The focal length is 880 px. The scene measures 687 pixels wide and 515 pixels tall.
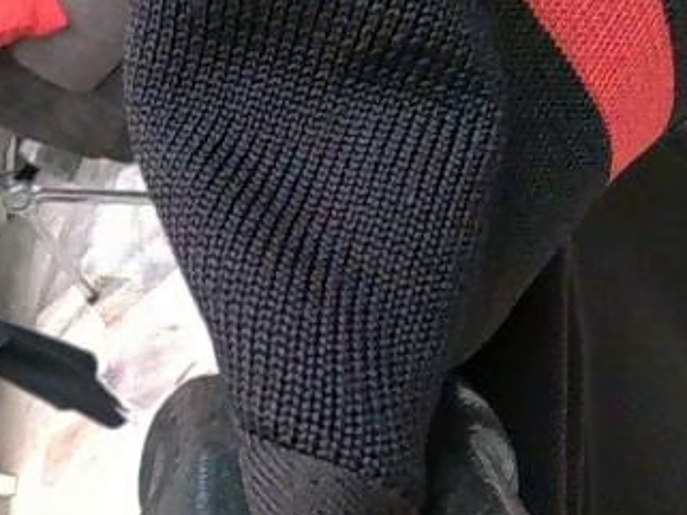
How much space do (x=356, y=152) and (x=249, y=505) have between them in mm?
28

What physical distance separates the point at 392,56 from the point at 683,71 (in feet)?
0.133

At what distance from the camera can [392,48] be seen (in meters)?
0.071

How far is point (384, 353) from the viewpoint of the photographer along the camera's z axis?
6.3 centimetres

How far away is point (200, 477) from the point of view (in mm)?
63

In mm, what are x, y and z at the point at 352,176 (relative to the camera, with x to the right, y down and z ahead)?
(1, -6, 68)

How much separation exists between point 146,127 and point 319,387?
0.027 metres

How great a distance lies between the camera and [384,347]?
6.3 cm

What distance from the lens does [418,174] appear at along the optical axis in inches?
2.73

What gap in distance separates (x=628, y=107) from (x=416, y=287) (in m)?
0.041

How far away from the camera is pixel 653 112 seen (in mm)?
97

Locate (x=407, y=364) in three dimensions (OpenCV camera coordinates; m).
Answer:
(0.005, 0.008, 0.064)

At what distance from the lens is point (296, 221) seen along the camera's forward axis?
6.6 cm

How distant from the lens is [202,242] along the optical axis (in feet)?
0.219

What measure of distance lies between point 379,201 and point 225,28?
18 millimetres

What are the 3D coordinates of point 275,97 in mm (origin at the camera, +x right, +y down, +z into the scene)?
(-6, -13, 70)

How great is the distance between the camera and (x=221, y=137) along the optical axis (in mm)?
69

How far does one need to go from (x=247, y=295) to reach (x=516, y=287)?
33 mm
